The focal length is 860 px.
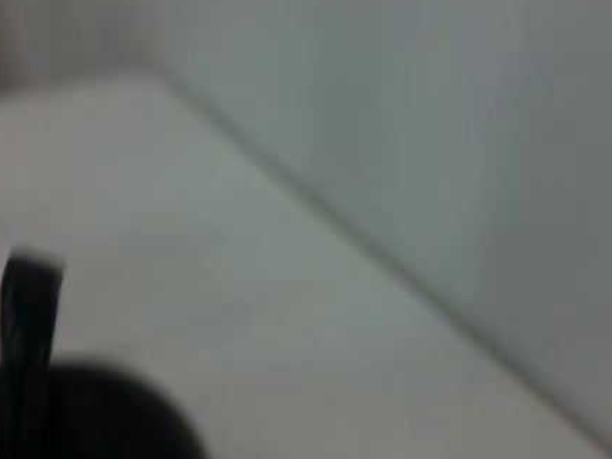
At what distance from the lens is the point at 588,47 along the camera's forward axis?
35.9 centimetres

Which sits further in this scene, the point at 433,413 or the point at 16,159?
the point at 16,159

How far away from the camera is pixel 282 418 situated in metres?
0.439

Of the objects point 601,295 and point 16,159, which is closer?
point 601,295

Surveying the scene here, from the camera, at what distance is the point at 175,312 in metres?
0.504

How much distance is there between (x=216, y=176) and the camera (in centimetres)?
62.4

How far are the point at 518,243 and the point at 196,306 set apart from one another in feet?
0.620

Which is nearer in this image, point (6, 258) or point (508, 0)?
point (508, 0)

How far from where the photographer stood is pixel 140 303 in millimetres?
510

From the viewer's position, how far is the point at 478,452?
422 millimetres

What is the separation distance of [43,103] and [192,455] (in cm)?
46.2

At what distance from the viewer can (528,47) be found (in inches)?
15.23

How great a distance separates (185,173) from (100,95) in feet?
0.487

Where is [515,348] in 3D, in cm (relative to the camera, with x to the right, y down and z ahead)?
(11.3, 6.4, 46.8)

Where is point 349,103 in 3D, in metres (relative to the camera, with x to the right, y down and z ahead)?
(0.027, -0.077, 0.524)

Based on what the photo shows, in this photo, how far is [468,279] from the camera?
0.483 meters

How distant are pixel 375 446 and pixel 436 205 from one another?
0.140 meters

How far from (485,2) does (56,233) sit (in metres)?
0.315

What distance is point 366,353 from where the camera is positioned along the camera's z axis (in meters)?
0.476

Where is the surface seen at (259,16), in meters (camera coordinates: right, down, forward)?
(-0.031, -0.143, 0.578)

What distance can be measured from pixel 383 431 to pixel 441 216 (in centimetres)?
12.5
